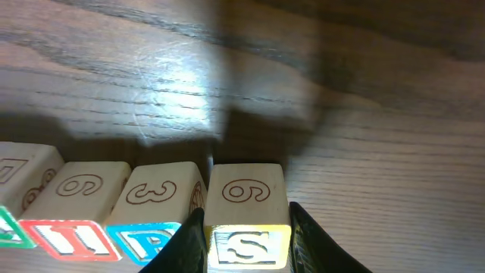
Shift needed to aim at the cube at (246, 219), excluding any forward motion (metres)?
0.002 right; 0.010 up

